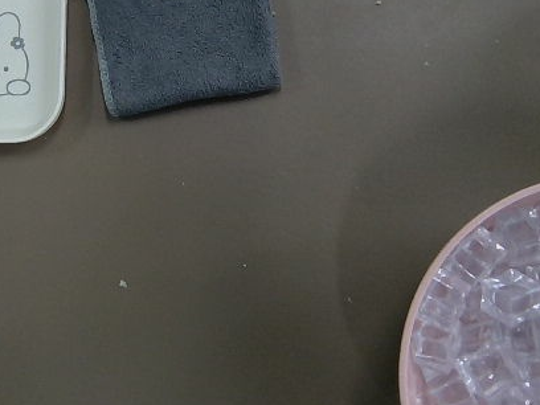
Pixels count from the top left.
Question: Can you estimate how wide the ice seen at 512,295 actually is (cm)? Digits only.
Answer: 3.1

